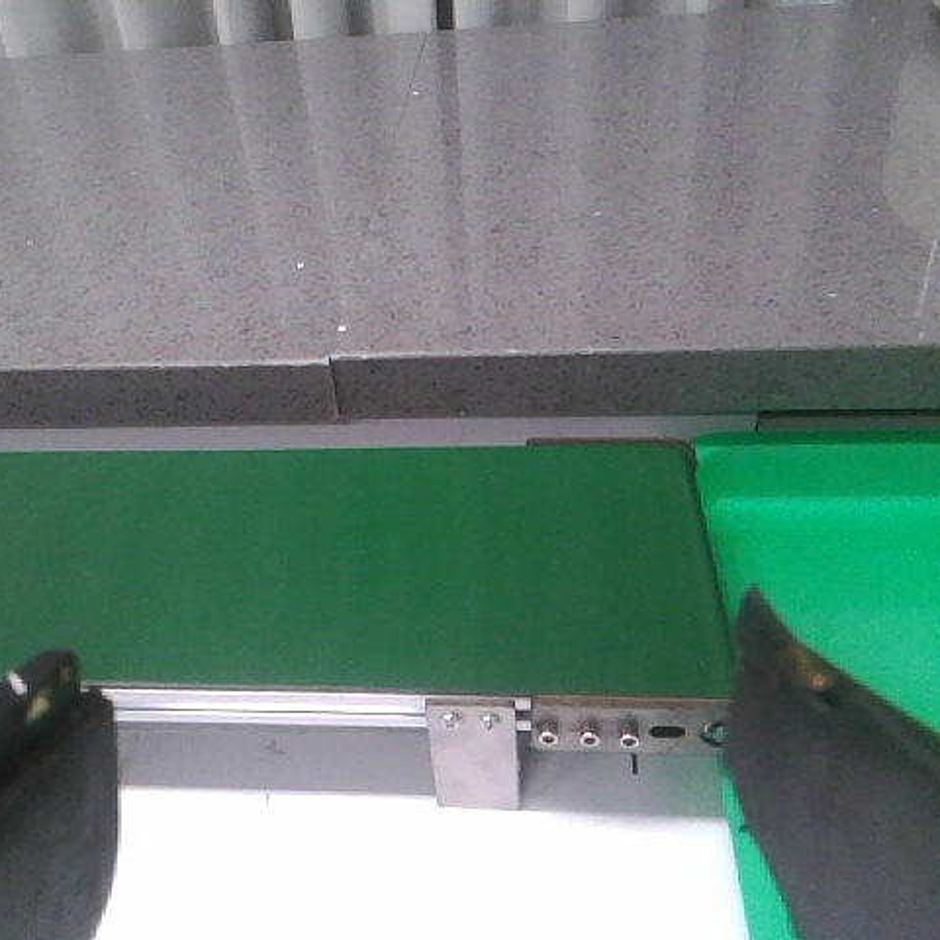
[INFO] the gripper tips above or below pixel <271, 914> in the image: above
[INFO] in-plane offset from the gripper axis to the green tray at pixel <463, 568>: 2.5 cm to the right and 12.2 cm down
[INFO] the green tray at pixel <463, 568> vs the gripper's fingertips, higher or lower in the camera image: higher
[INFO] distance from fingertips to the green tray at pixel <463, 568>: 29.7 cm
